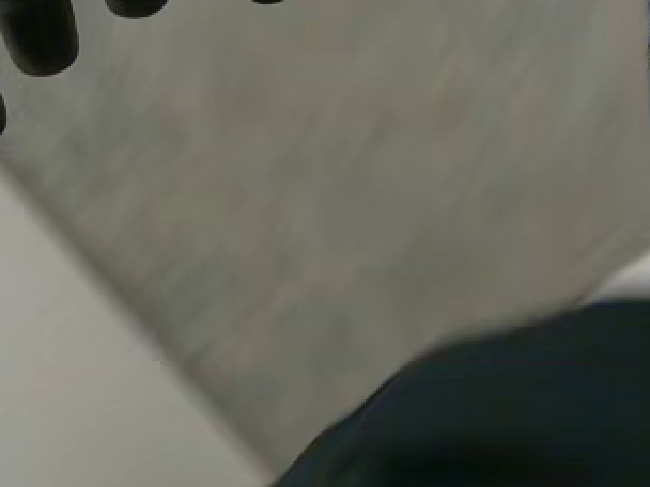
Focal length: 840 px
- range to pixel x=638, y=167: 59.0 cm
- range to pixel x=360, y=169: 59.3 cm
- measured depth of pixel x=533, y=84: 57.7 cm
